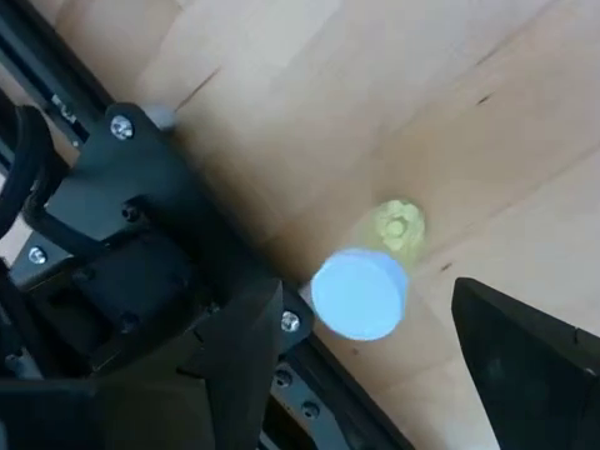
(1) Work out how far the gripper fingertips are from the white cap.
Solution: Around 0.5 centimeters, I'd say.
